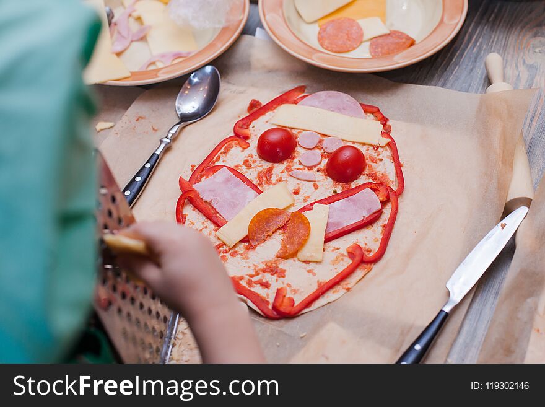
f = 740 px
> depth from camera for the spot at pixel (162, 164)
Depth: 0.874 m.
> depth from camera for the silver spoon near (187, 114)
Depth: 0.898 m.
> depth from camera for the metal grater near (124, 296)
Depth: 0.620 m.
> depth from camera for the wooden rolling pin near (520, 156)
Depth: 0.816 m.
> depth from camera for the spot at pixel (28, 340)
Depth: 0.490 m.
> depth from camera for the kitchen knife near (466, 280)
Depth: 0.745 m.
